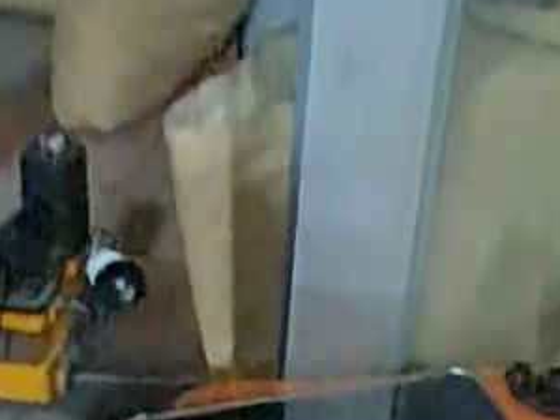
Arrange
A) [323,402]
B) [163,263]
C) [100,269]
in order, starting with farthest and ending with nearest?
[163,263] > [100,269] > [323,402]

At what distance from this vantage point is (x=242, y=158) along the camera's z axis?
0.802 metres

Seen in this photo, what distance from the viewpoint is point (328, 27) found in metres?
0.807

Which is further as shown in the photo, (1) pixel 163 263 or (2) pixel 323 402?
(1) pixel 163 263

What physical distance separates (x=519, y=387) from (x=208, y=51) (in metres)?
1.463

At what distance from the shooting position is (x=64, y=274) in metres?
1.301

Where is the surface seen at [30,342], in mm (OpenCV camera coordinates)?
(-266, 142, 1237)

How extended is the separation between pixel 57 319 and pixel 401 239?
0.494 m

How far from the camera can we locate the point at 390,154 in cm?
79.2

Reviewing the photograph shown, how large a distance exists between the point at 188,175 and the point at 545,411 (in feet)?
0.903

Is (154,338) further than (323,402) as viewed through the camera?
Yes

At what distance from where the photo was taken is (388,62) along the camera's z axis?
0.737 metres

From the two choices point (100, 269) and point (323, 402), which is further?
point (100, 269)

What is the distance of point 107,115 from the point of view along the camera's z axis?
2041mm

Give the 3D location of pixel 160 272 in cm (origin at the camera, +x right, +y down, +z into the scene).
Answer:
(-19.8, 10.4, 190.4)

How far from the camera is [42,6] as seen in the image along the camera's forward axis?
7.154 ft

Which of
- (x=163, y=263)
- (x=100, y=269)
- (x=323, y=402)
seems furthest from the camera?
(x=163, y=263)

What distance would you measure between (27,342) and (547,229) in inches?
25.71

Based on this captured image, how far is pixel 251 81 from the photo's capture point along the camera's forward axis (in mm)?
737

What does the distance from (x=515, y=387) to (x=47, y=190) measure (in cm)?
85.8

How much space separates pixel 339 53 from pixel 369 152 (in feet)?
0.243

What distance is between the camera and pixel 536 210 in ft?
2.544

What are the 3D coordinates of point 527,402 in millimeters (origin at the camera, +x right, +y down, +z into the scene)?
(117, 91, 533)
